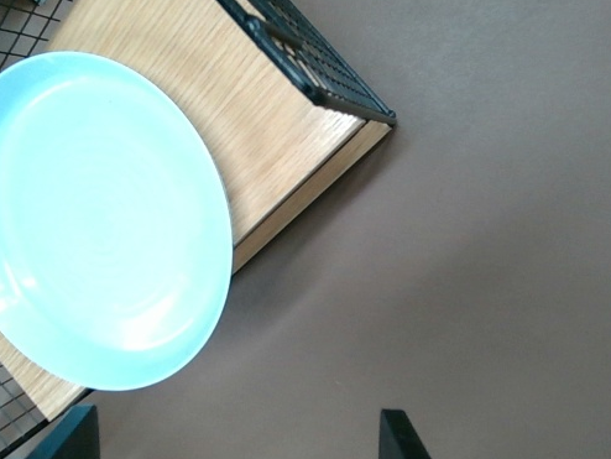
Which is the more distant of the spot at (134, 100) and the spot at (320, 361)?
The spot at (320, 361).

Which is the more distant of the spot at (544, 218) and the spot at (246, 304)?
The spot at (246, 304).

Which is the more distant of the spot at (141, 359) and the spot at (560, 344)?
The spot at (560, 344).

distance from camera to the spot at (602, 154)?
0.342 m.

